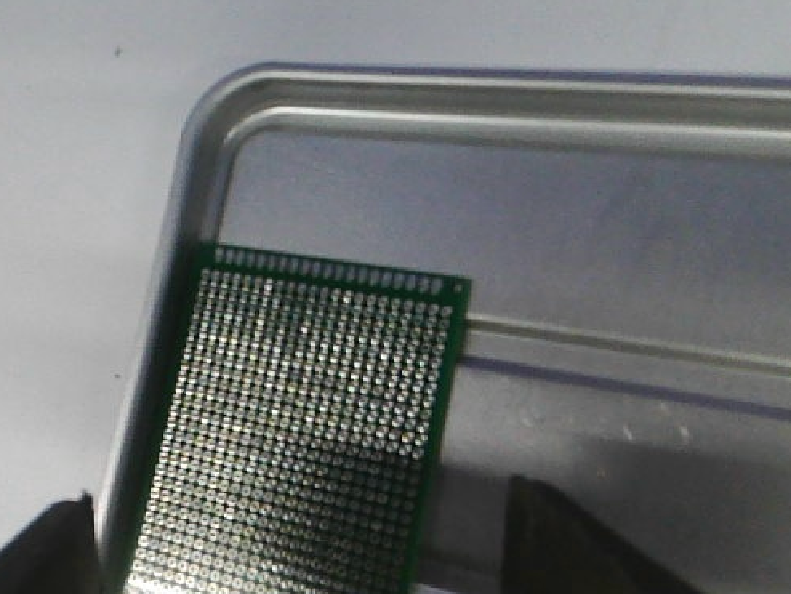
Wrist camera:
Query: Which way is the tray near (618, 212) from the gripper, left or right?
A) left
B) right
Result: B
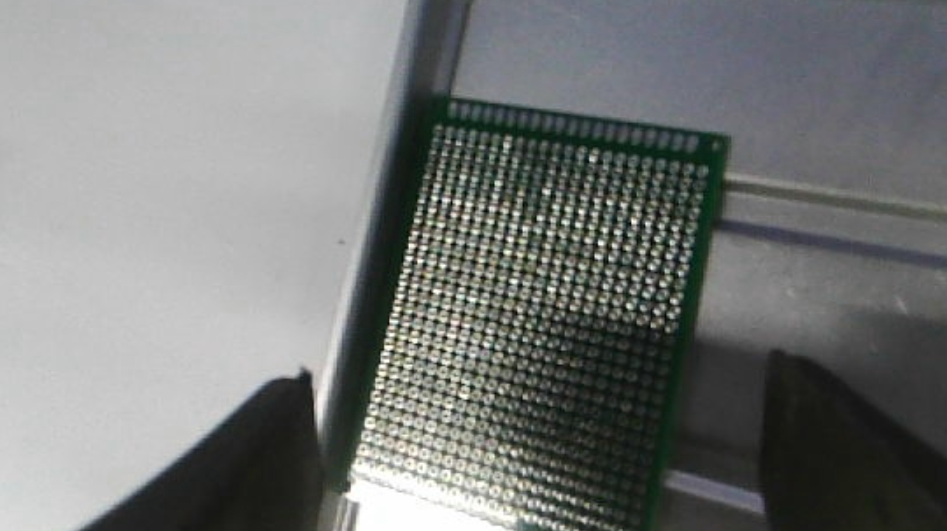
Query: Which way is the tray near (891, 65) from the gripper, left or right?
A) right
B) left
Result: A
